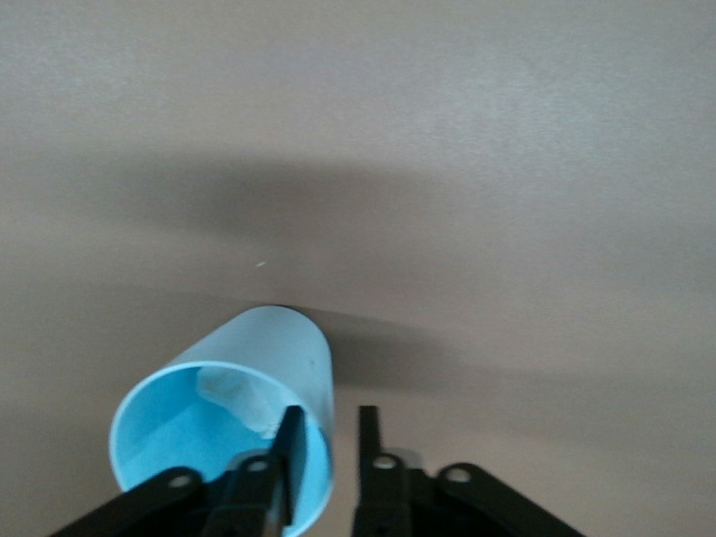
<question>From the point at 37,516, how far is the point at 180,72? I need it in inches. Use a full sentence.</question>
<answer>The segment joining the point at 37,516 and the point at 180,72 has a length of 11.1 in.</answer>
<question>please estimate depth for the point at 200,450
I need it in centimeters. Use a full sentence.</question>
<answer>Along the camera's viewing axis, the point at 200,450 is 19.1 cm out.</answer>
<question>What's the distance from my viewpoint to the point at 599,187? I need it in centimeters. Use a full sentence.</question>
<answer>The estimated depth of the point at 599,187 from the camera is 18.9 cm.</answer>
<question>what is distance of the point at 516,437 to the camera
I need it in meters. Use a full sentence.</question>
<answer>The point at 516,437 appears at a camera distance of 0.225 m.</answer>
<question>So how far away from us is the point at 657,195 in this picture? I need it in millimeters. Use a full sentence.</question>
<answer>The point at 657,195 has a depth from the camera of 188 mm.</answer>
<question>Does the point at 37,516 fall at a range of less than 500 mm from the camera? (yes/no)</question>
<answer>yes</answer>
